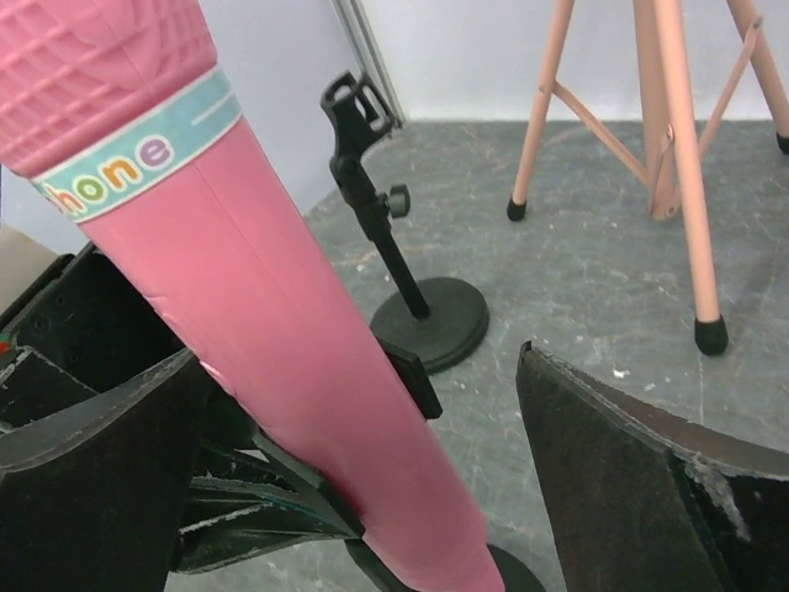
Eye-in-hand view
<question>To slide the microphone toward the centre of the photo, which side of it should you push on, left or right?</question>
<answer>left</answer>
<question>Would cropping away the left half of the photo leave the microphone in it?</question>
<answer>no</answer>
